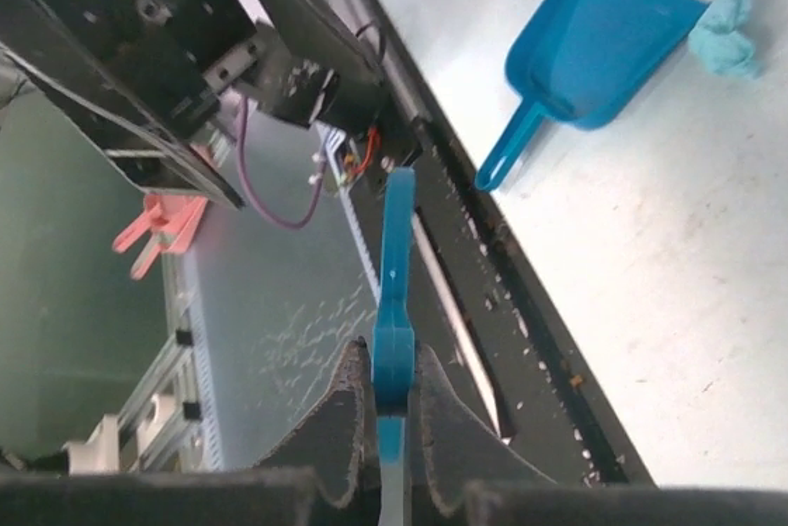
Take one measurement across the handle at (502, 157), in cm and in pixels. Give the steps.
Actual span ≈ 7.8 cm
Edge pixels: (480, 190), (538, 104)
Span in the image = sqrt((538 - 480)^2 + (190 - 104)^2) = 104 px
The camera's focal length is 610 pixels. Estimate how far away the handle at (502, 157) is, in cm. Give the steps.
Distance = focal length * actual span / span in the image = 610 * 7.8 / 104 = 45.8 cm
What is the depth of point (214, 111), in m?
0.300
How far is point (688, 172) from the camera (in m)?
0.371
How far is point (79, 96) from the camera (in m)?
0.238
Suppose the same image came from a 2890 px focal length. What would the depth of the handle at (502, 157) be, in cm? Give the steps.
Distance = focal length * actual span / span in the image = 2890 * 7.8 / 104 = 216.8 cm
